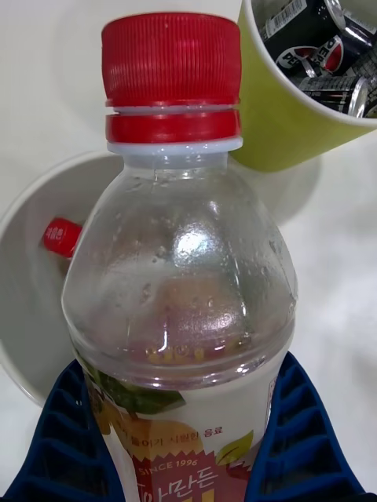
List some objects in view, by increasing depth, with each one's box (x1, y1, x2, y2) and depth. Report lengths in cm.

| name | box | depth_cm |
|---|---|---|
| white bucket | [0, 153, 123, 406] | 24.2 |
| black pepsi can | [297, 77, 369, 118] | 27.6 |
| black pepsi can | [260, 0, 346, 75] | 28.1 |
| yellow-green bucket | [232, 0, 377, 172] | 29.5 |
| black pepsi can | [309, 10, 377, 76] | 29.8 |
| black pepsi can | [291, 59, 325, 82] | 31.0 |

